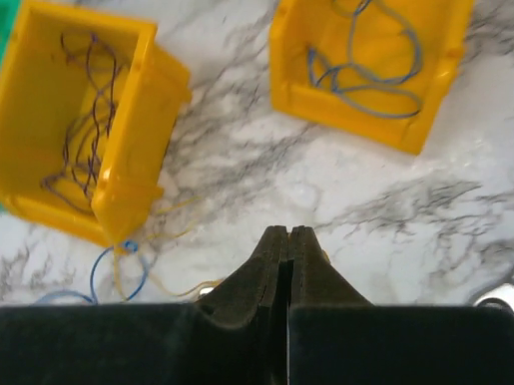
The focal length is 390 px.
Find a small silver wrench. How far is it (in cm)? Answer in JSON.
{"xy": [512, 290], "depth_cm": 27.8}
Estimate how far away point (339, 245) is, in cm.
31.6
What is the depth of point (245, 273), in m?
0.10
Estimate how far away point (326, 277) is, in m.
0.09
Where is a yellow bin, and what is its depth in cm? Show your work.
Location: (42, 91)
Edge pixels: (52, 226), (114, 16)
Span in pixels = √((114 - 52)² + (226 - 16)²) = 219 px
True span ≈ 17.8 cm
Depth = focal length × true span / span in pixels = 390 × 17.8 / 219 = 31.7 cm
